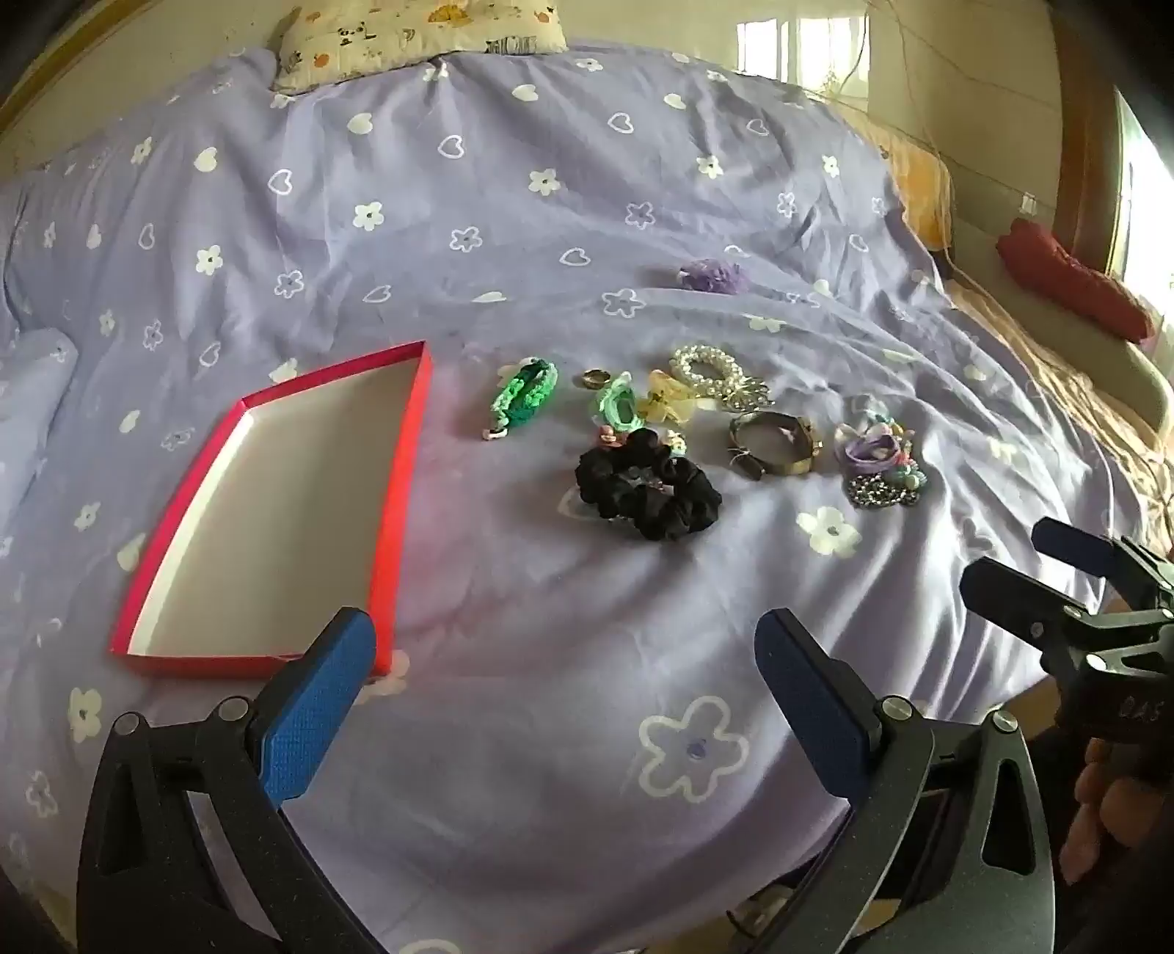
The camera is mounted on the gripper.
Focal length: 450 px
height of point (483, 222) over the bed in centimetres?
It's 6.0 cm up.
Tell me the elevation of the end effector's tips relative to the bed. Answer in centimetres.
The drop is 5.0 cm.
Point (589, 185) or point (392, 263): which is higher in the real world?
It's point (589, 185).
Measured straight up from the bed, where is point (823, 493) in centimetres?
Its height is 0.0 cm.
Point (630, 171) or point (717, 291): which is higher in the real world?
Point (630, 171) is higher.
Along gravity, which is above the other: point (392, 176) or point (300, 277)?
It's point (392, 176).
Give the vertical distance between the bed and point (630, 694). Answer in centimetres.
It's 0.0 cm up.
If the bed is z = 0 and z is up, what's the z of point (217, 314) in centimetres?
Its height is 2.6 cm.
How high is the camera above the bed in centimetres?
It's 16.4 cm up.
